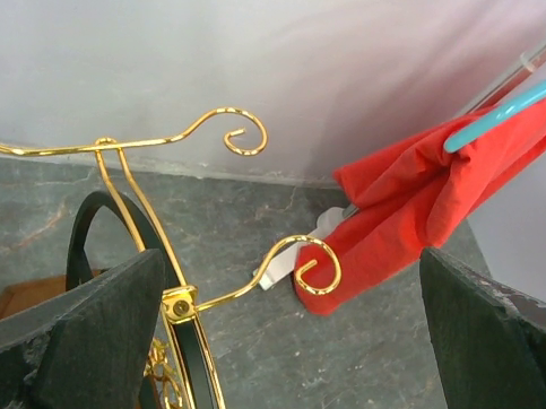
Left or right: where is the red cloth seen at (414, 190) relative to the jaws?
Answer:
The red cloth is positioned to the gripper's right.
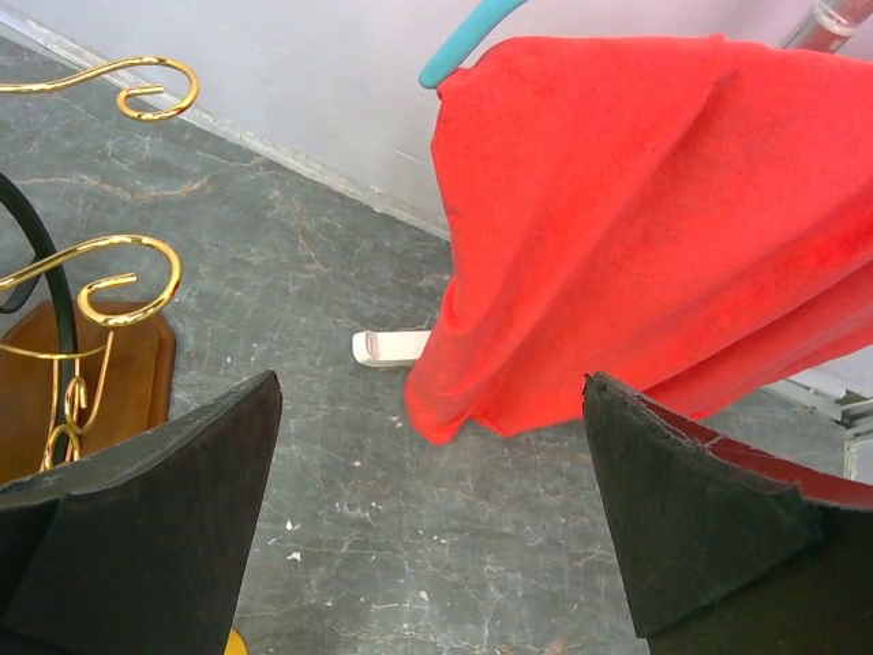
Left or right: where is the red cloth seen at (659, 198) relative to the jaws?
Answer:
The red cloth is positioned to the gripper's right.
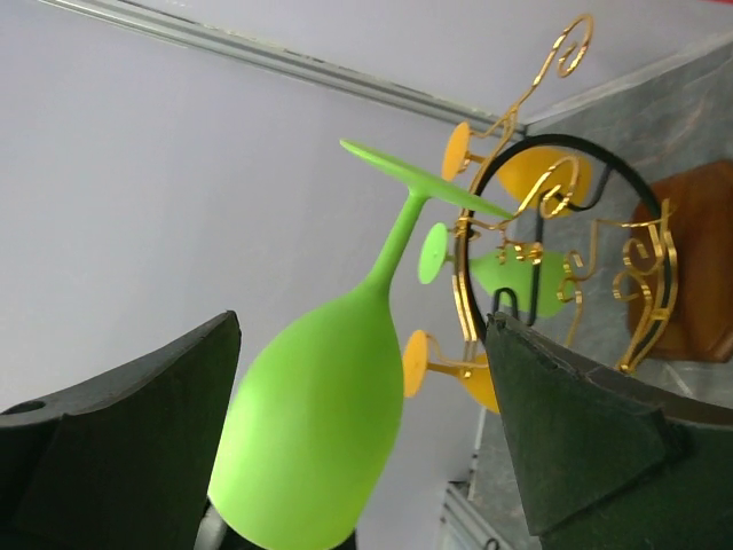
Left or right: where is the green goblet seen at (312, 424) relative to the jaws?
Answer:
The green goblet seen at (312, 424) is positioned to the gripper's left.
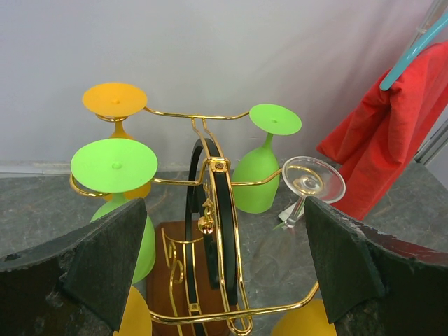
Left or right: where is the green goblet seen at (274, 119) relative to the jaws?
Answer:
The green goblet seen at (274, 119) is positioned to the gripper's right.
